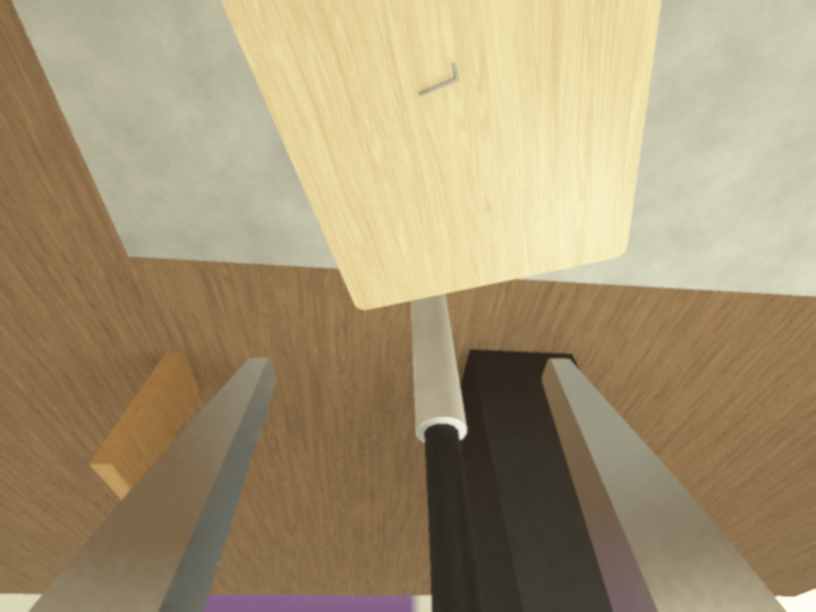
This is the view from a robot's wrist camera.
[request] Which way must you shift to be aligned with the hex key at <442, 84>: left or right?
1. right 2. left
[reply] 1
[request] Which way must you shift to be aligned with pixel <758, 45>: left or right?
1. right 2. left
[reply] 1
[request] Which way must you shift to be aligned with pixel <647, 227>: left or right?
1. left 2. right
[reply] 2
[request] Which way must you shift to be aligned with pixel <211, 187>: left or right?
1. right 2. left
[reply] 2
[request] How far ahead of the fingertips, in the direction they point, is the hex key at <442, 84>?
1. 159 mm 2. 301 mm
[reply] 2
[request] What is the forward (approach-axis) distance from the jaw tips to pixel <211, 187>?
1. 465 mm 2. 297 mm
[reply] 2
